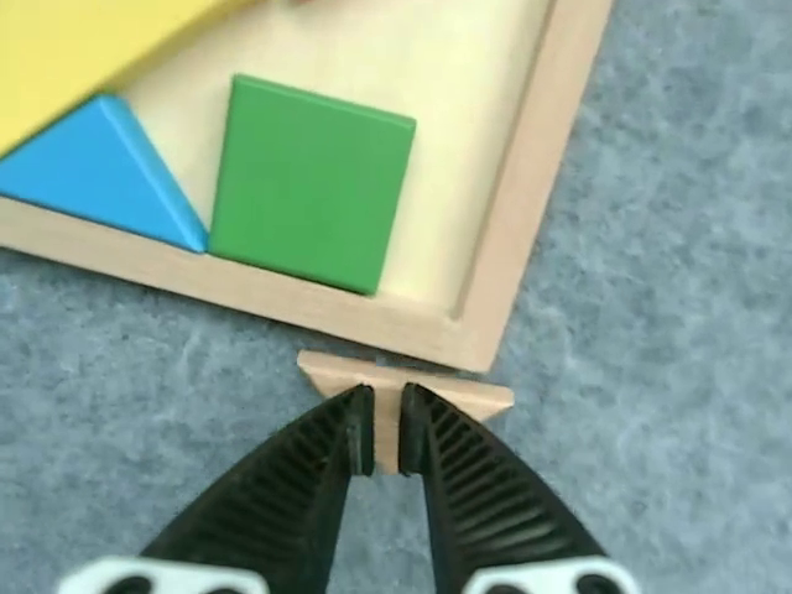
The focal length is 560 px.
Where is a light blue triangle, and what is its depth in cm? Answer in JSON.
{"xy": [103, 167], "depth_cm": 10.8}
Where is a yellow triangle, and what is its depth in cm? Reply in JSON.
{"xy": [87, 42], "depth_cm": 10.1}
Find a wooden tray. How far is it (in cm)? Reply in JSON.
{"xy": [535, 204], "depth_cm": 10.7}
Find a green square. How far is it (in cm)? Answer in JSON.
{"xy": [312, 185], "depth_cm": 10.7}
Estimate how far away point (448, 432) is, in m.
0.106
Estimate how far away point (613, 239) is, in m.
0.117
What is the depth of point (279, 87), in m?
0.103
